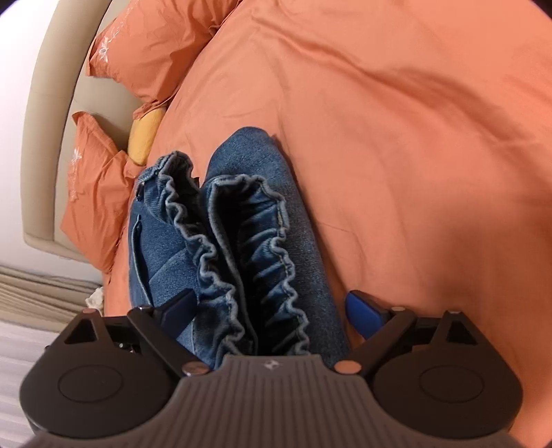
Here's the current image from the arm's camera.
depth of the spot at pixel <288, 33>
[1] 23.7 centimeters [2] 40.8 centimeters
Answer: [1]
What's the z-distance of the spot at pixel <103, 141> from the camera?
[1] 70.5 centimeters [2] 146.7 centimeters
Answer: [1]
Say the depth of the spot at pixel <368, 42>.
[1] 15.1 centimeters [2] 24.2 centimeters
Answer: [1]
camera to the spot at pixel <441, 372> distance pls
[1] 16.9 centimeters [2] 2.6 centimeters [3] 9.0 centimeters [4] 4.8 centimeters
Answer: [4]
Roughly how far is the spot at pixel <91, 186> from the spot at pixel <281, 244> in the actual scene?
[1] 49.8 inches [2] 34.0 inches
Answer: [2]
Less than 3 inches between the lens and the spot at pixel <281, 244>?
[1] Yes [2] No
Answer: [2]
